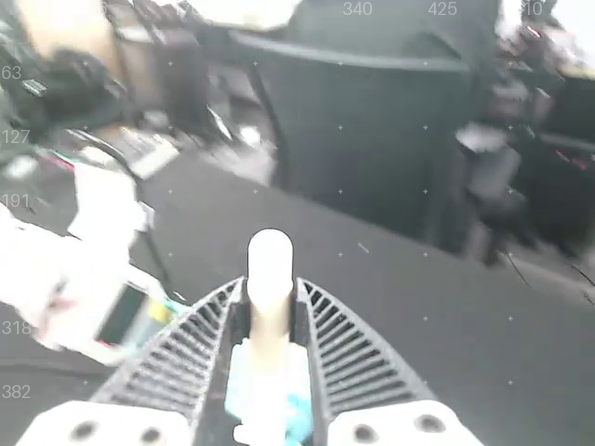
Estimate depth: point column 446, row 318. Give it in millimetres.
roughly 462mm
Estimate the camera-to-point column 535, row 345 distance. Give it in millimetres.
roughly 426mm
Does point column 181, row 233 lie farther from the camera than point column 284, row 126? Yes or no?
no
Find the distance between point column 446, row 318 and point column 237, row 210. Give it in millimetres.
roughly 349mm
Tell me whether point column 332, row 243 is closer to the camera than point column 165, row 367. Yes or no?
no
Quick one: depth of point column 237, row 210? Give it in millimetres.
roughly 667mm
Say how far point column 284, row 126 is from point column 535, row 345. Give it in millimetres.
roughly 570mm
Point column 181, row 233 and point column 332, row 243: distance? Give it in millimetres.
roughly 224mm
